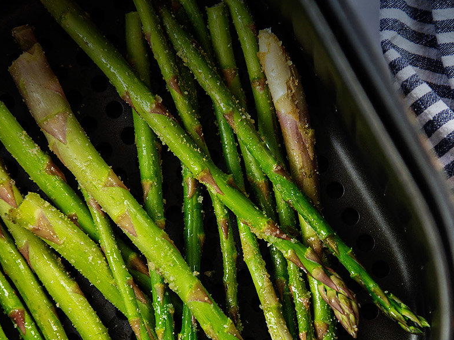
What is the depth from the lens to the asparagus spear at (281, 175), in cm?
48.9
